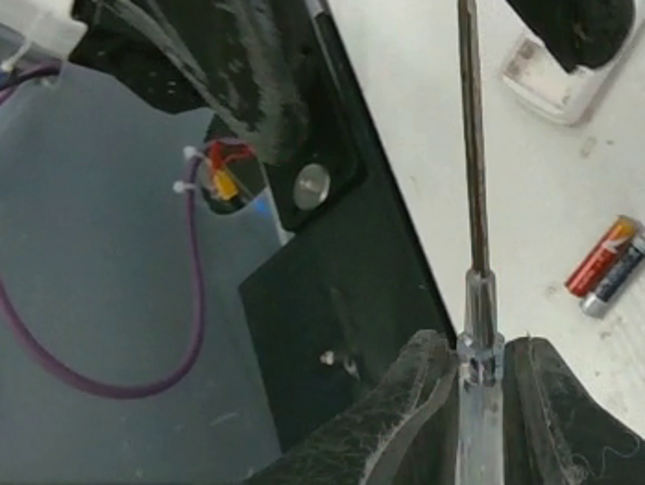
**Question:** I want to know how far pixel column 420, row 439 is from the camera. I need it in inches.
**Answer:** Looks like 3.6 inches.

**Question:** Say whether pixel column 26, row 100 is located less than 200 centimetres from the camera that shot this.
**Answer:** Yes

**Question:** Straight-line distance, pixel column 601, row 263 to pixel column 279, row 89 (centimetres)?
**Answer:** 27.9 centimetres

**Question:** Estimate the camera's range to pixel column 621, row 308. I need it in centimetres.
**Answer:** I'd estimate 34.5 centimetres.

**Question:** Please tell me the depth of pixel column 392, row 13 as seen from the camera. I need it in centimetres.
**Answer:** The depth is 50.3 centimetres.

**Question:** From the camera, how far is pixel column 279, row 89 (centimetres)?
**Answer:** I'd estimate 10.3 centimetres.

